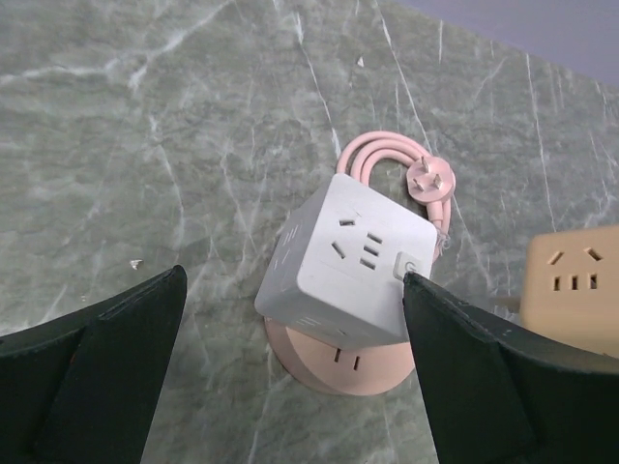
Could you tell me how far to the left or right the white cube socket at (349, 246) is from the fingers (inches)? Reply in plain English.

Roughly 0.9 inches to the right for the white cube socket at (349, 246).

Which way is the plug at (571, 289) from the fingertips, left or right, and how far (inches)? Tell me briefly.

Around 4.4 inches to the right.

how far is the white cube socket at (349, 246) in front of gripper along the direction its pointing
(Unit: inches) Answer in a sentence.

It's 0.6 inches.

